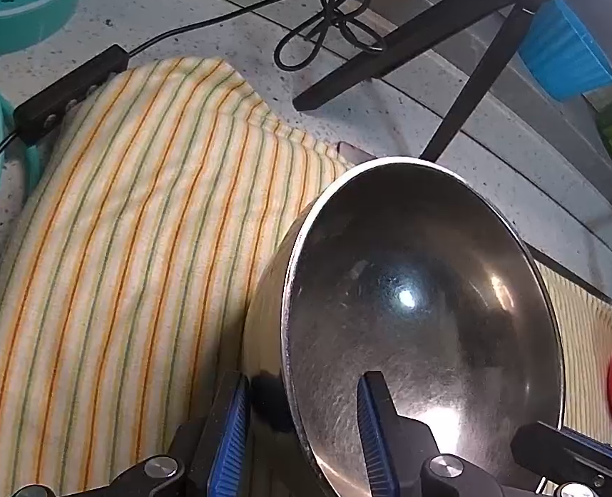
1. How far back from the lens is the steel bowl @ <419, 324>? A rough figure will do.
approximately 17 centimetres
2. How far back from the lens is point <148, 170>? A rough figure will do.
approximately 17 centimetres
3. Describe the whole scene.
A shiny metal bowl is tilted toward the camera, next to cream fabric with orange and green stripes. Behind it, a speckled surface holds black cables and dark legs or supports, with a blue container at the upper right and teal items at the left. Dark gripper fingers with blue ridged pads reach in from the bottom edge.
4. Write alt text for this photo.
A shiny metal bowl sits beside striped fabric on a speckled surface, with dark gripper fingers in the foreground.
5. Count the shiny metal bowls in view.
There is one shiny metal bowl.
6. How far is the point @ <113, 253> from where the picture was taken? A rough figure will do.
approximately 15 centimetres
